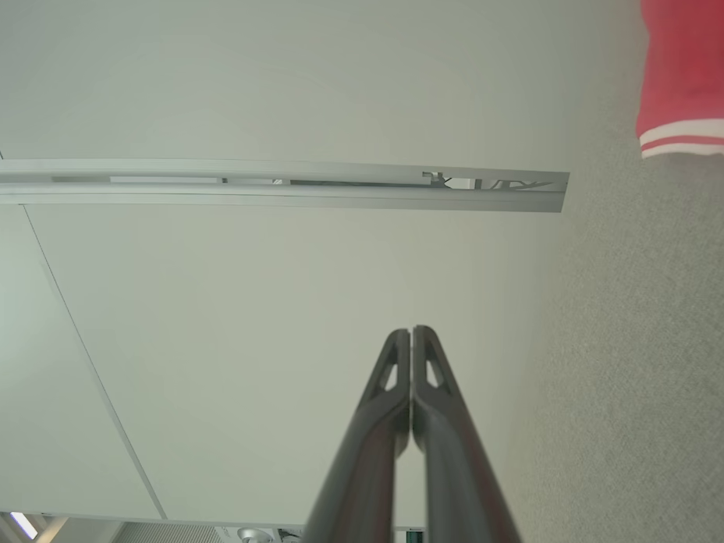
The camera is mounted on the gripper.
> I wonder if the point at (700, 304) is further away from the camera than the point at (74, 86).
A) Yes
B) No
B)
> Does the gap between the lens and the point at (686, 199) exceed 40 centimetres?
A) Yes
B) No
B)
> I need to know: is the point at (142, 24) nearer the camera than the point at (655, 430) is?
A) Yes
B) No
B)
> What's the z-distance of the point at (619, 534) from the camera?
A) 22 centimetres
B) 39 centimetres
A)
